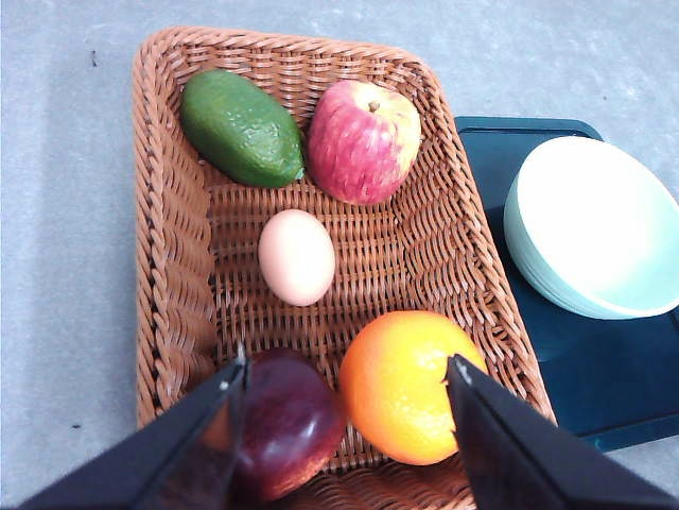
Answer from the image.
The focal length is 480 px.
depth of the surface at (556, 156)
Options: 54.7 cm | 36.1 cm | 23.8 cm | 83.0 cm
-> 36.1 cm
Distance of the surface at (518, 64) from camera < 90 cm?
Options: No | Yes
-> Yes
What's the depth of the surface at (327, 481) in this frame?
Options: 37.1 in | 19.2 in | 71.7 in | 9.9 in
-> 9.9 in
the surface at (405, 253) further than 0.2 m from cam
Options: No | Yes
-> Yes
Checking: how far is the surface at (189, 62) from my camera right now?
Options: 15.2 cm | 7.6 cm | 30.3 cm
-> 30.3 cm
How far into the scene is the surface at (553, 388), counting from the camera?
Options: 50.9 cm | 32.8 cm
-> 32.8 cm
